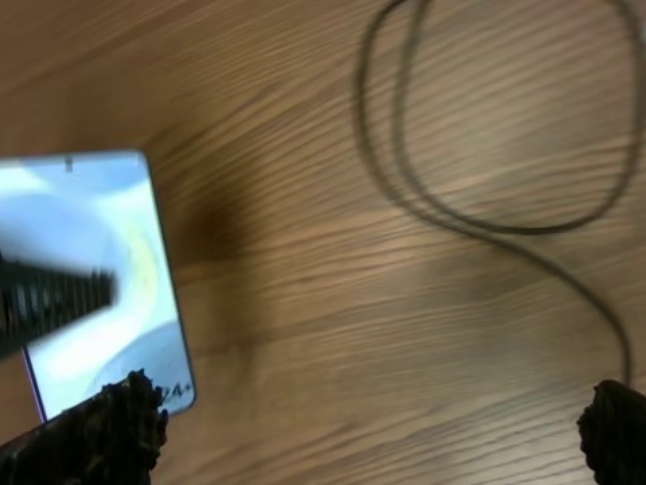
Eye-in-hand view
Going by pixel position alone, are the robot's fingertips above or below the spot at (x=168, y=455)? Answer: Above
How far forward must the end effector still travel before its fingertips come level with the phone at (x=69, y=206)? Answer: Approximately 138 mm
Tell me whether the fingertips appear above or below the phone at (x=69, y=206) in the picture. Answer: Below
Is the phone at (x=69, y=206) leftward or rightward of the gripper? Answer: Left
